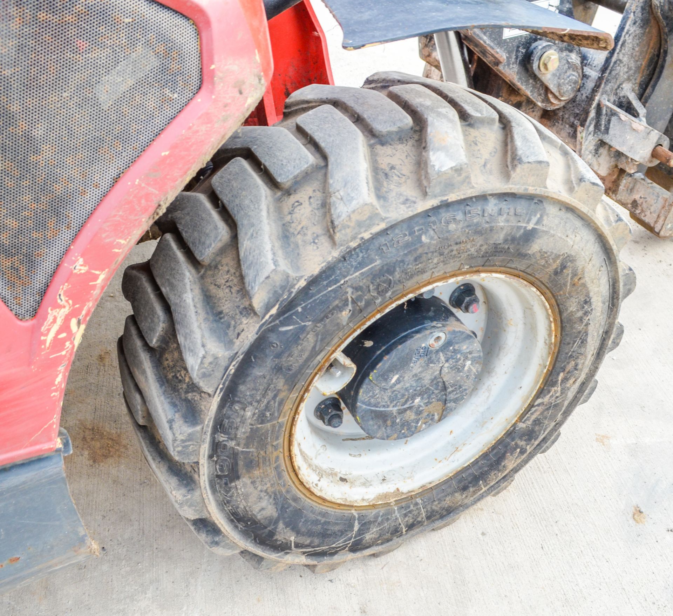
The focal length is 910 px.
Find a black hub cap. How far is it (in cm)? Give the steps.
Pixel: (410, 370)
Endpoints: (359, 425), (457, 318)
Size in the image = sqrt((457 - 359)**2 + (425 - 318)**2) = 145 px
Real size ~ 20.8 cm
Distance from the camera = focal length * real size / size in the image = 910 * 20.8 / 145 = 130.5 cm
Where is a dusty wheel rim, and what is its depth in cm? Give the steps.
Pixel: (459, 432)
Endpoints: (307, 495), (556, 307)
Size in the image = sqrt((556 - 307)**2 + (495 - 307)**2) = 312 px
Real size ~ 48.4 cm
Distance from the camera = focal length * real size / size in the image = 910 * 48.4 / 312 = 141.2 cm
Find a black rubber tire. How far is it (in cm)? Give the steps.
Pixel: (333, 270)
Endpoints: (151, 464), (547, 133)
Size in the image = sqrt((547 - 151)**2 + (464 - 133)**2) = 516 px
Real size ~ 64.4 cm
Distance from the camera = focal length * real size / size in the image = 910 * 64.4 / 516 = 113.6 cm
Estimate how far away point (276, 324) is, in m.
1.08
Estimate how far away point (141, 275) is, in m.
1.17
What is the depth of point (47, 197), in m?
0.89
